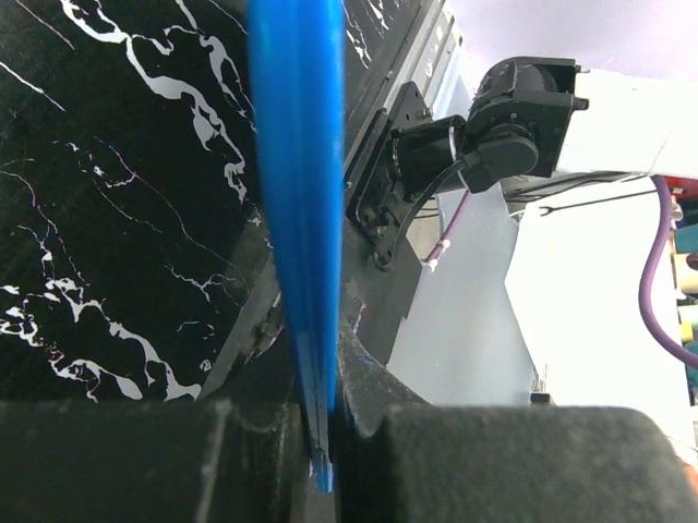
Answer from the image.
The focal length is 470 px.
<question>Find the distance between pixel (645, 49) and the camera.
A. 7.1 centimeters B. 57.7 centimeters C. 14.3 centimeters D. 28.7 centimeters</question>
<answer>B</answer>
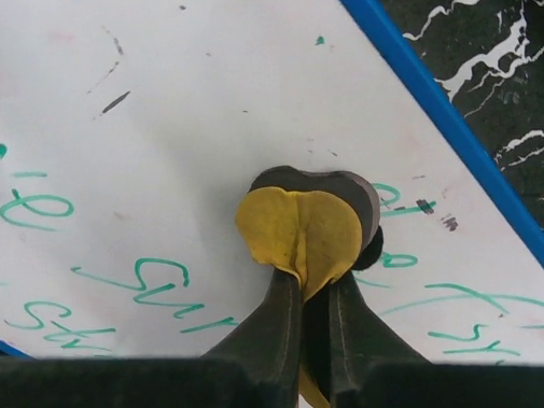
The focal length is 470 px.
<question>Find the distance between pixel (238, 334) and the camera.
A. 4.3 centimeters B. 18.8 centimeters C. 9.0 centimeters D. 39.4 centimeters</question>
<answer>C</answer>
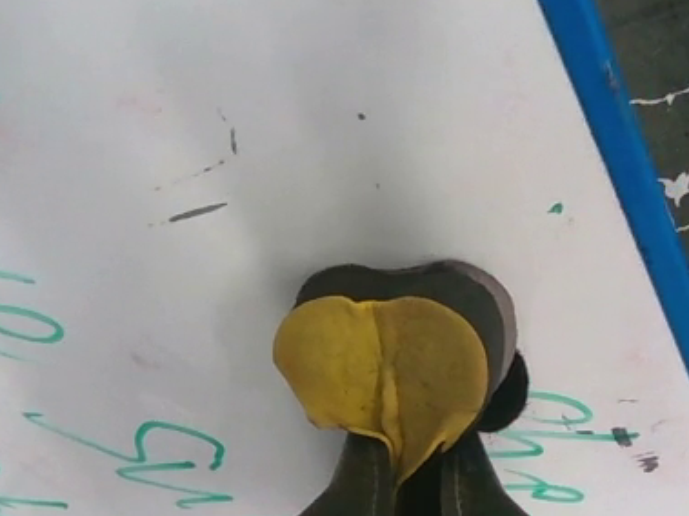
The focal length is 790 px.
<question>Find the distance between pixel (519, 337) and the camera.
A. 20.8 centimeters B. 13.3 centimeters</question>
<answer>B</answer>
